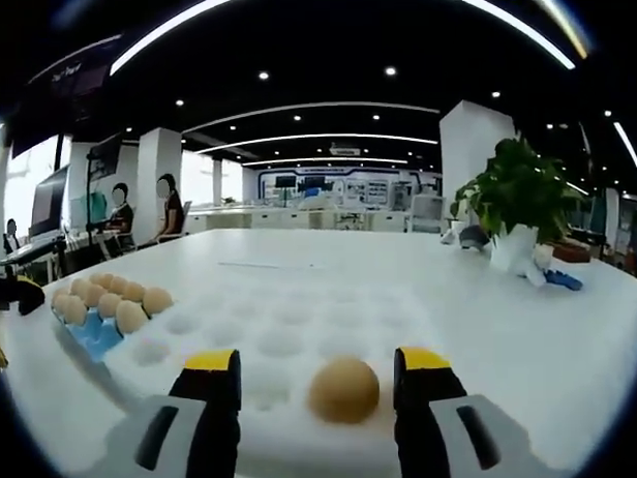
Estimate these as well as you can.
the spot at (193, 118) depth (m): 3.480
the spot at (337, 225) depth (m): 3.434
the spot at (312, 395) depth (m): 0.106
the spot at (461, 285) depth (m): 0.359
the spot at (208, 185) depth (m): 5.375
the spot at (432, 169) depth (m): 5.335
